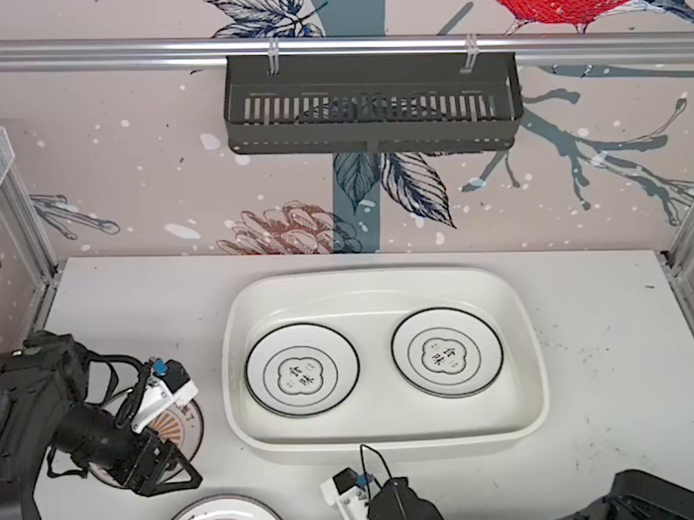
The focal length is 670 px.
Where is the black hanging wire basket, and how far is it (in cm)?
(324, 102), 108.1 cm
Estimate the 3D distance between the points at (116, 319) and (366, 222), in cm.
47.9
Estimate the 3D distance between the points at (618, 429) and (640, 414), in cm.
4.6
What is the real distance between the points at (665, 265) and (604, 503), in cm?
85.9
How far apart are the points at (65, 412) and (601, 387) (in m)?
0.817
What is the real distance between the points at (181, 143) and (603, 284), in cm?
77.7
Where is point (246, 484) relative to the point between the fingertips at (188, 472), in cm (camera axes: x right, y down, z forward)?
5.8, 4.7, 12.7
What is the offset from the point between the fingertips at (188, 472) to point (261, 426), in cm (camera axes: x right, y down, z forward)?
7.5, -3.1, 16.8
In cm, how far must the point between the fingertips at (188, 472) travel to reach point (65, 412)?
23.3
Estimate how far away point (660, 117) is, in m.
1.055
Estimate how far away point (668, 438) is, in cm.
99.7
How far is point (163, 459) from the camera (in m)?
0.749
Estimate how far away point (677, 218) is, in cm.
121.3
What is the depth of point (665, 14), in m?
0.932
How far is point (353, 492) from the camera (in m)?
0.815
